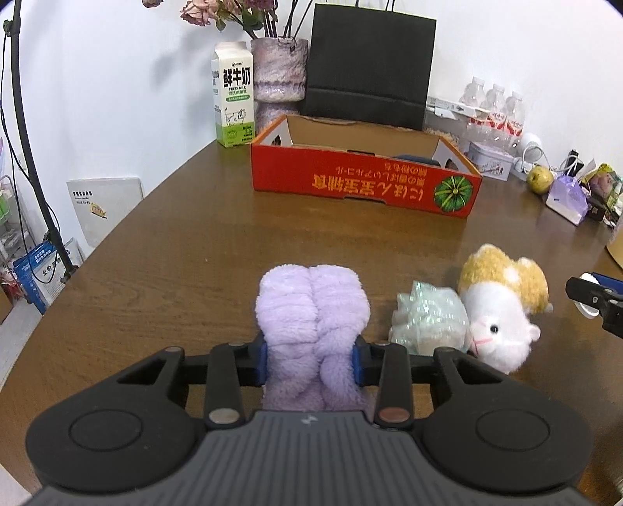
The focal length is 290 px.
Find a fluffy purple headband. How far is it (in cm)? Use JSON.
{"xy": [312, 311], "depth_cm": 13.0}
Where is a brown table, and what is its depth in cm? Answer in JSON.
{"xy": [195, 241], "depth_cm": 31.1}
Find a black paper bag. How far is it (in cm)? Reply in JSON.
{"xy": [370, 66], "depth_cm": 49.0}
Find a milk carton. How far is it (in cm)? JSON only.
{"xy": [234, 97], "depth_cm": 51.7}
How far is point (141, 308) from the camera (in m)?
0.230
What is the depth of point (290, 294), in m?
0.138
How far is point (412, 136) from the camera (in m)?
0.529
